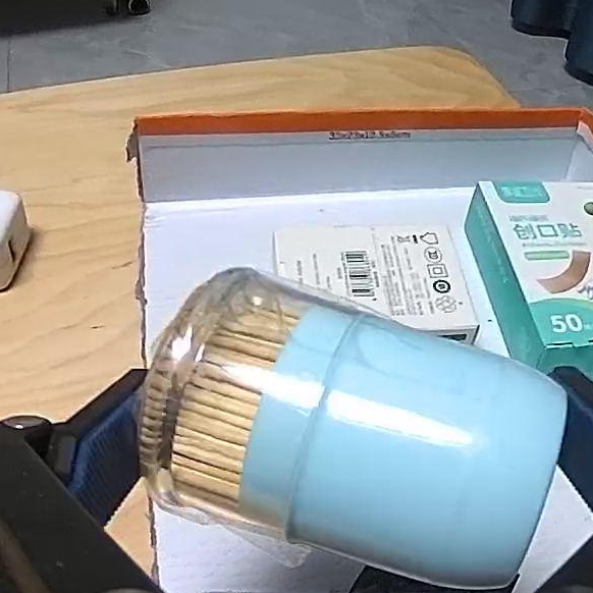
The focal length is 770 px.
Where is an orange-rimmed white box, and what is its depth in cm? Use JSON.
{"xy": [446, 198], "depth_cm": 38.0}
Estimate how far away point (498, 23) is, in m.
1.420
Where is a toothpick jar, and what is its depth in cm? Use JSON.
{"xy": [358, 435], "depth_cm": 11.3}
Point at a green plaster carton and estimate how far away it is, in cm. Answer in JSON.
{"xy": [573, 273], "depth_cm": 30.3}
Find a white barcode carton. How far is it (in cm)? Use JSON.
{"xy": [374, 273], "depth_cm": 29.9}
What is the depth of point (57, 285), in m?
0.312
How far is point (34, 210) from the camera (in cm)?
34.5
